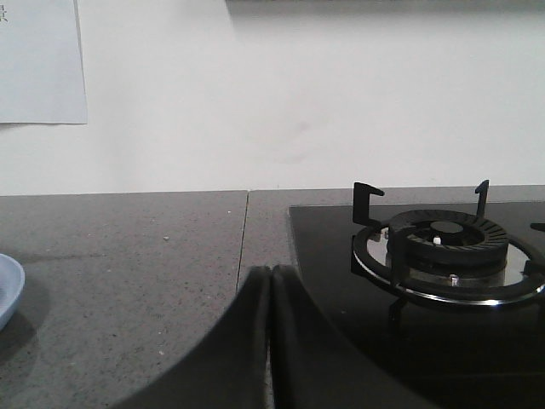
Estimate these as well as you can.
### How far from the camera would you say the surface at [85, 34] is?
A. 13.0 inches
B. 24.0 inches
B. 24.0 inches

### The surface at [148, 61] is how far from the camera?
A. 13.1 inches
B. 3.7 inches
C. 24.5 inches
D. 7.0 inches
C. 24.5 inches

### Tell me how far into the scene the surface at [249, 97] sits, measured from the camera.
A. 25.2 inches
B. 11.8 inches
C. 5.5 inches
A. 25.2 inches

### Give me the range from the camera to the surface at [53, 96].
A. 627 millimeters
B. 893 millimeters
A. 627 millimeters

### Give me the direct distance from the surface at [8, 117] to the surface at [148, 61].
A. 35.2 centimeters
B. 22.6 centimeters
B. 22.6 centimeters

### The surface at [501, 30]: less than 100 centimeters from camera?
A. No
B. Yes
B. Yes

